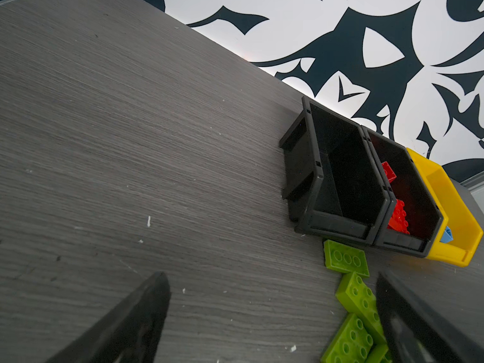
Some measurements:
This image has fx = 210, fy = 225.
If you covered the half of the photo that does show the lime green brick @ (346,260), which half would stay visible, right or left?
left
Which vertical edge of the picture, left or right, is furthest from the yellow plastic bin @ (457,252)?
left
